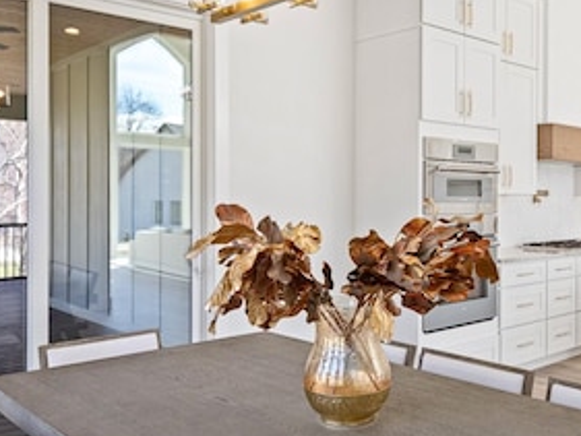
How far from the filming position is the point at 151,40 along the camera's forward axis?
3.78 m

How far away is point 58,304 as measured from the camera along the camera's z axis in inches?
138

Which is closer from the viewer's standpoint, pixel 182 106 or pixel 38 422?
pixel 38 422

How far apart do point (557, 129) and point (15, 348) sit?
3838mm

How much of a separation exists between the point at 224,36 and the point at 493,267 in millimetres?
2778

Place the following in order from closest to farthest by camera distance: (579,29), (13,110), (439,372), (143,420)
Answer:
(143,420), (439,372), (13,110), (579,29)

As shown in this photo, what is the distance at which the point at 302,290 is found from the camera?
4.92 ft

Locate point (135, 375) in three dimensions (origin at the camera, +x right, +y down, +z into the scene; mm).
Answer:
(-456, 478, 2126)

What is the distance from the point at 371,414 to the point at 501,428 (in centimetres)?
31

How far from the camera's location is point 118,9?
11.9ft

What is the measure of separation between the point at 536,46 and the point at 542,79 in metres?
0.25

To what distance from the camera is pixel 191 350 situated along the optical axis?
8.00 feet

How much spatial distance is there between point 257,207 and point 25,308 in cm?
131

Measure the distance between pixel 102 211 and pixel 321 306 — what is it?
234 cm

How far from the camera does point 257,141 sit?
13.0 ft

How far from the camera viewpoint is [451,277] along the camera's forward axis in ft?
4.79

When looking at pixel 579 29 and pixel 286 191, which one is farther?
pixel 579 29

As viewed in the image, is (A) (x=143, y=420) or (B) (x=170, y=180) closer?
(A) (x=143, y=420)

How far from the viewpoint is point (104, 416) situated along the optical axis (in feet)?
5.72

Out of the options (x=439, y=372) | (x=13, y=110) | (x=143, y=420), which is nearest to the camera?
(x=143, y=420)

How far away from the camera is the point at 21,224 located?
3.39 m

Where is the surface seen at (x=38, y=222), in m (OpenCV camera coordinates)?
(-1.17, 0.02, 3.39)

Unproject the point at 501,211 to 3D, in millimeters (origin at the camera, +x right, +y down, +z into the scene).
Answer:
(1694, -49, 5067)
